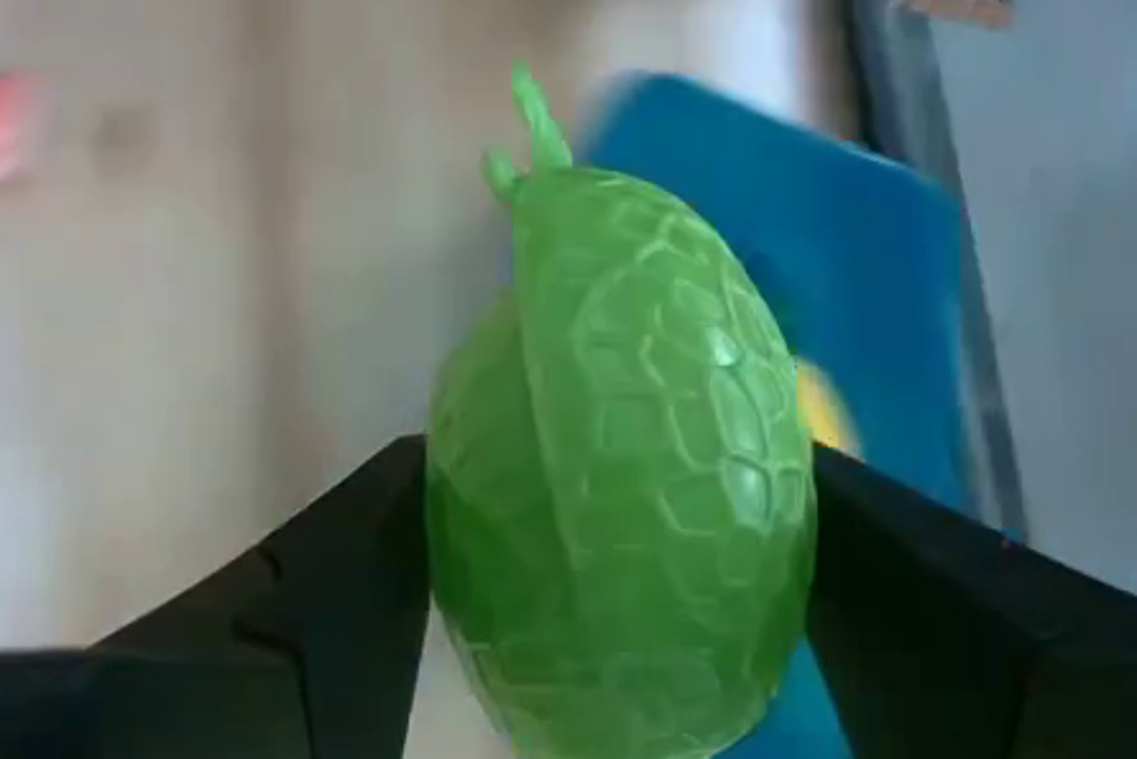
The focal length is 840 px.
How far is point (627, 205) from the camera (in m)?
0.090
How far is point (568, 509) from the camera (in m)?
0.077
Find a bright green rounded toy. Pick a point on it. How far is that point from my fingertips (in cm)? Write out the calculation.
Where the fingertips would meet: pixel (626, 473), depth ≈ 10.9 cm
Bright green rounded toy: pixel (617, 445), depth ≈ 7.6 cm
Ahead = object depth − fingertip depth = 7.6 − 10.9 = -3.3 cm
Right of the fingertips ≈ -0.4 cm
Down from the fingertips ≈ -0.8 cm
Straight-line distance = √(ahead² + right² + down²) = √((-3.3)² + (-0.4)² + (-0.8)²) = 3.4 cm
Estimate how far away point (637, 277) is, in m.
0.082
